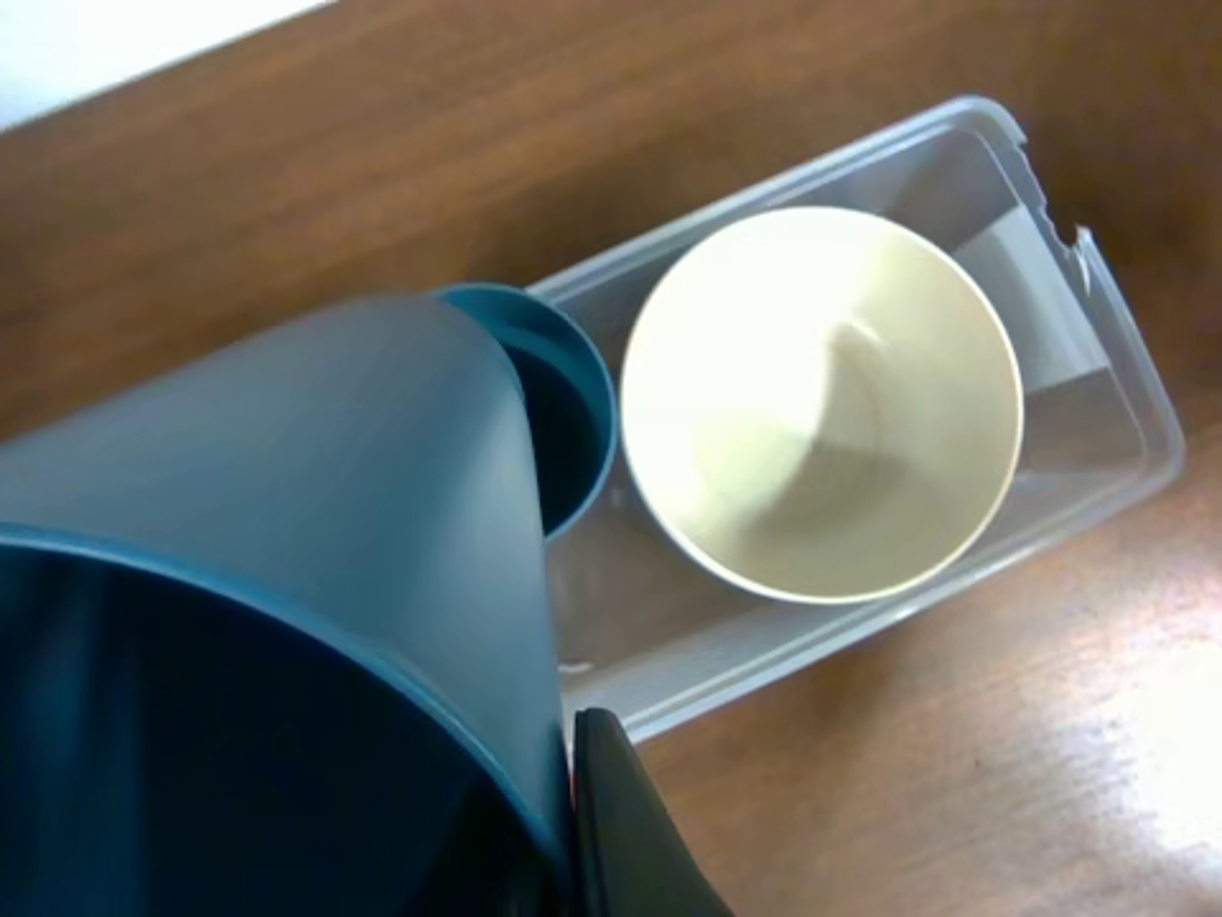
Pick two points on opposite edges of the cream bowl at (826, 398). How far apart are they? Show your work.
True span ~ 16.7 cm
Opposite edges: (822, 207), (822, 602)
Apparent span = 602 - 207 = 395 px
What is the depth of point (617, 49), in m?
0.464
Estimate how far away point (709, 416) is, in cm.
40.8
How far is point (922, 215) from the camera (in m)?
0.387
